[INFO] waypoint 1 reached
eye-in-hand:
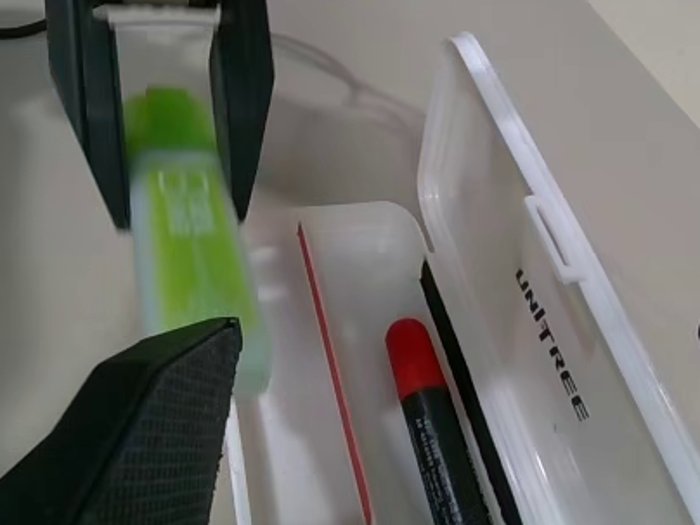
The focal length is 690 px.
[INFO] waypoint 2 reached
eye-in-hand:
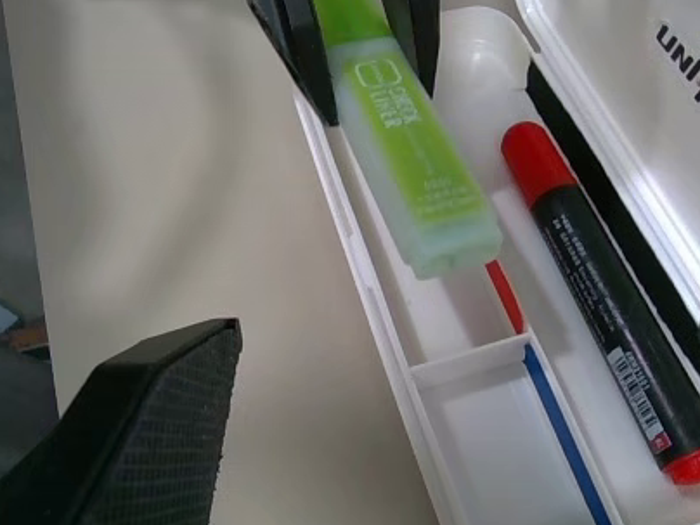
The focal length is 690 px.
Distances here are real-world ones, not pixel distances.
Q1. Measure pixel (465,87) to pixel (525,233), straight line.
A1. 70 millimetres

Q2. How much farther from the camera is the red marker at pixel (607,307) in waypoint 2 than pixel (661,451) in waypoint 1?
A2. 56 millimetres

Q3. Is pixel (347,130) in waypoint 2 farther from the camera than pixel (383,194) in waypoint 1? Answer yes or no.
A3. no

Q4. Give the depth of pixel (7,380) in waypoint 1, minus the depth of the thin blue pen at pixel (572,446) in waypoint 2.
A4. 67 millimetres

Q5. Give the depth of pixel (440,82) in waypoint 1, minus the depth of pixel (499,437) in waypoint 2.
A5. 46 millimetres

